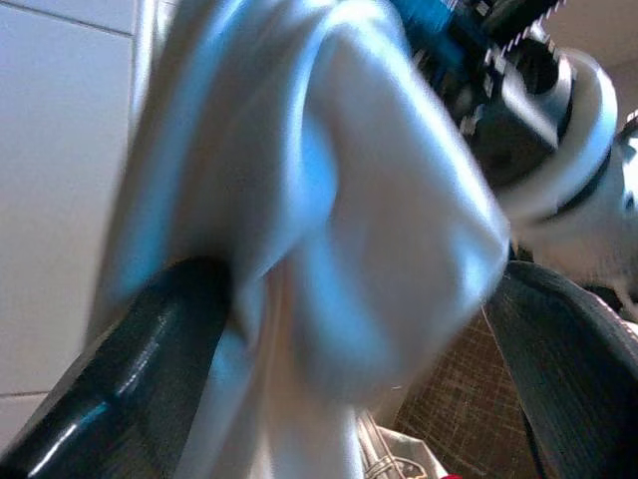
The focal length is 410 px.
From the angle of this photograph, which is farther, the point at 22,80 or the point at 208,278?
the point at 22,80

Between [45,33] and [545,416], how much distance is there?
389mm

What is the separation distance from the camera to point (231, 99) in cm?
8.1

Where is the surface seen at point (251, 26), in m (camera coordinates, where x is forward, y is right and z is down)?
(0.082, -0.014, -0.043)

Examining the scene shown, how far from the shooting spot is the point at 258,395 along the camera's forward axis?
98 millimetres

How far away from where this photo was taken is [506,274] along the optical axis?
8.3cm

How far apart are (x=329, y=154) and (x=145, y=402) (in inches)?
2.17

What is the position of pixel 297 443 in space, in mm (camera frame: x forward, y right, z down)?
(103, -6, 52)

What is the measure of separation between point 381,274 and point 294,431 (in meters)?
0.047

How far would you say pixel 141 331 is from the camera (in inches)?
2.53

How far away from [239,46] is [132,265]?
0.176 feet

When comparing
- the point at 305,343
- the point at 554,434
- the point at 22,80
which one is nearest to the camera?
the point at 554,434

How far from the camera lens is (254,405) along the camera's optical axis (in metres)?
0.099

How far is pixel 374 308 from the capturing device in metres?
0.088

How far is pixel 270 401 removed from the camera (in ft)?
0.324

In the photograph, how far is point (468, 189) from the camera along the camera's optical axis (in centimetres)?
7.8

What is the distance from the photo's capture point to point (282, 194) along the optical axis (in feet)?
0.259

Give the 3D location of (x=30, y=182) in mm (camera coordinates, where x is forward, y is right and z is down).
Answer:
(314, -226, -45)

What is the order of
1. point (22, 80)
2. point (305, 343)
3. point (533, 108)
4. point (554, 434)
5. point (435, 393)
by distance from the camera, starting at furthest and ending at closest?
1. point (435, 393)
2. point (22, 80)
3. point (533, 108)
4. point (305, 343)
5. point (554, 434)

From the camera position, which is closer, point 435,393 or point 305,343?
point 305,343

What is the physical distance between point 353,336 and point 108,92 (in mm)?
334
